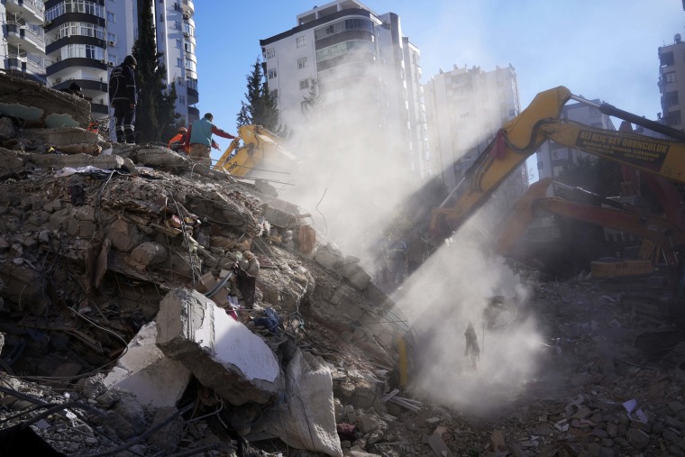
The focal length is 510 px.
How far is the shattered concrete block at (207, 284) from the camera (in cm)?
522.3
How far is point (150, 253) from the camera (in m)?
5.395
